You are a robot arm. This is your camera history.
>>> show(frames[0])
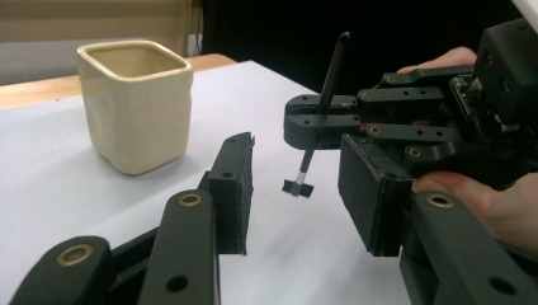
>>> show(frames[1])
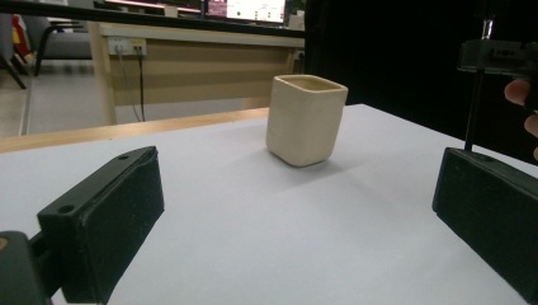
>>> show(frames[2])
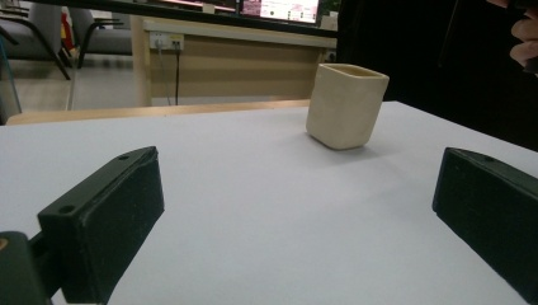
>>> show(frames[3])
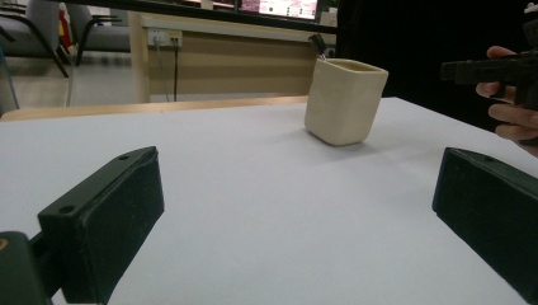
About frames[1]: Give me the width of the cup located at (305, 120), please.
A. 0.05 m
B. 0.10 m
B
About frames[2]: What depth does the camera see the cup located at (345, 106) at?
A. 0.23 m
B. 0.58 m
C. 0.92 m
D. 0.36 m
D
